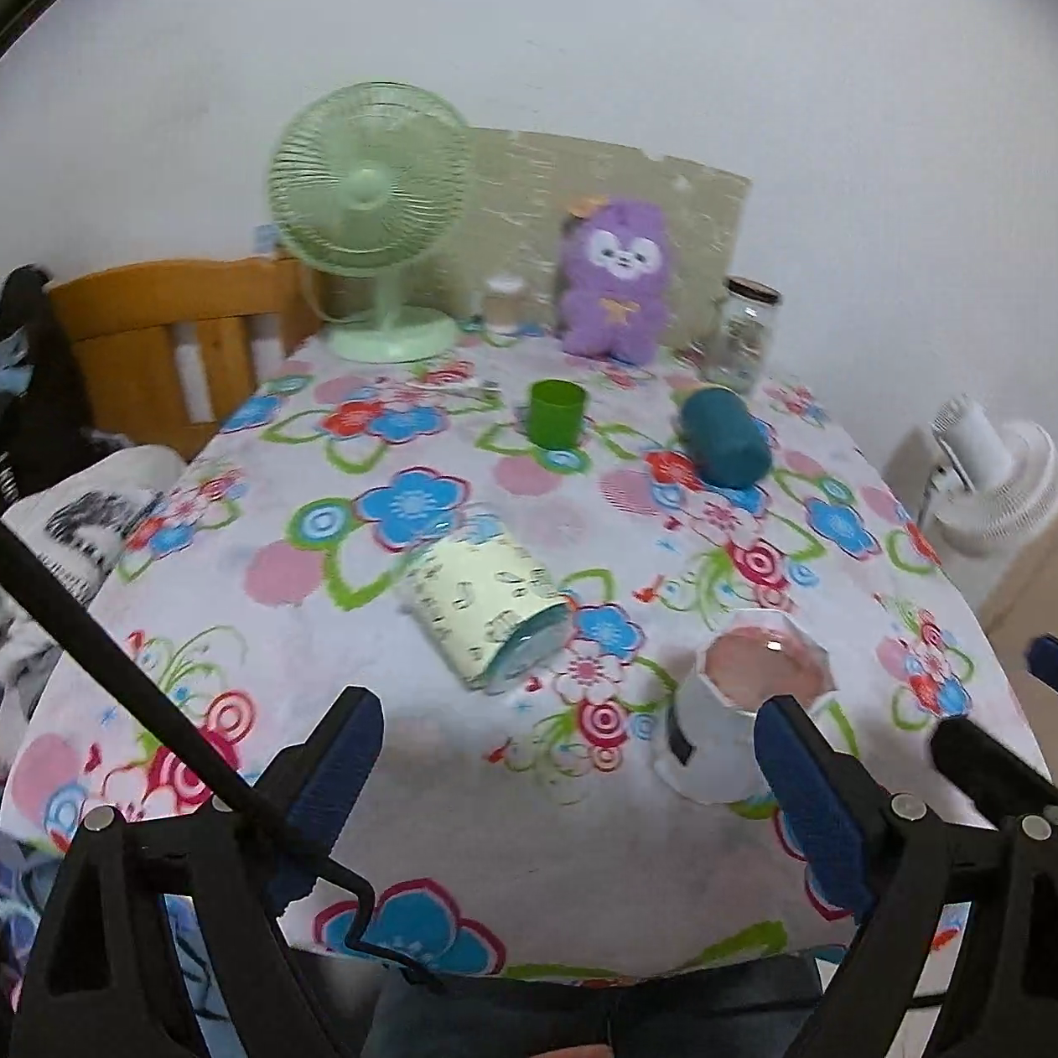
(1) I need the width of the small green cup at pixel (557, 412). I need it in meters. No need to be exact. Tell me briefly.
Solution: About 0.05 m, judging by the image.
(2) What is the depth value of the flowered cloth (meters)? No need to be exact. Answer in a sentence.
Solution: It's about 0.22 m away.
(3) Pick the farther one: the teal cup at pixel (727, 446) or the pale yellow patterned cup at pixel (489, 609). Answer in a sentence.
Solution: The teal cup is farther.
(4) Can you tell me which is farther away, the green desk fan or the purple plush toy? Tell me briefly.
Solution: Farther: the purple plush toy
